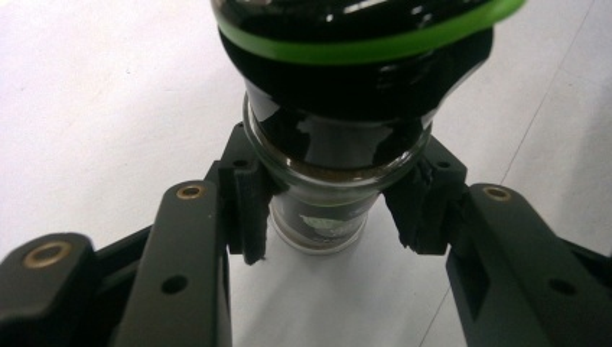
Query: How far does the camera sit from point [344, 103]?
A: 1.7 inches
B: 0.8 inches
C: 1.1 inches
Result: A: 1.7 inches
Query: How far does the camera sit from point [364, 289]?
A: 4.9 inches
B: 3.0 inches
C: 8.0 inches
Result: A: 4.9 inches
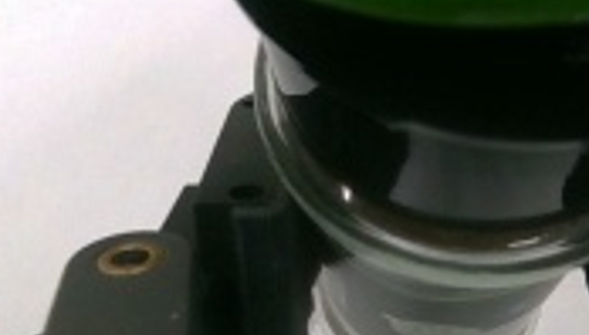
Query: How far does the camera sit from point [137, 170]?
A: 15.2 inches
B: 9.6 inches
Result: B: 9.6 inches
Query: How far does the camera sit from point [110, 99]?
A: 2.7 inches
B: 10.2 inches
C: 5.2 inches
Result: B: 10.2 inches
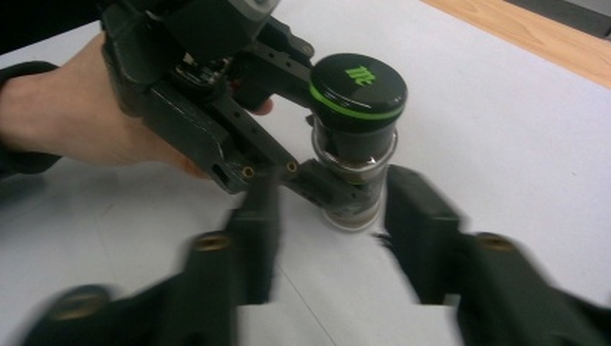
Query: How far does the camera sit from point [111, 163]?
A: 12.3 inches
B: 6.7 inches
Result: B: 6.7 inches
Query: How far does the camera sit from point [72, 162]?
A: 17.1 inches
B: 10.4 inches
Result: B: 10.4 inches
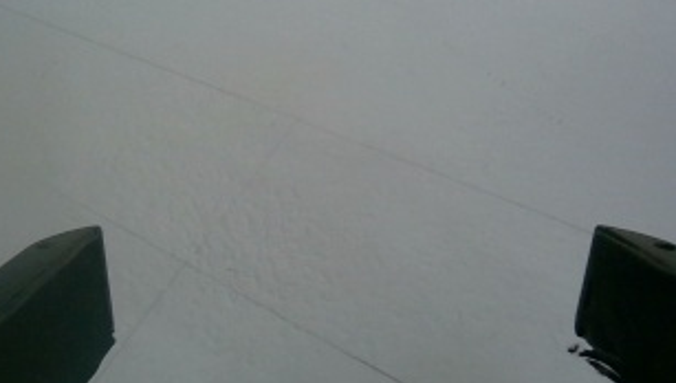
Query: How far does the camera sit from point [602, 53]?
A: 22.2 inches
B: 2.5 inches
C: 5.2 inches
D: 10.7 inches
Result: D: 10.7 inches
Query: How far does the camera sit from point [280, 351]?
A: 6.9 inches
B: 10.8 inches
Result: A: 6.9 inches
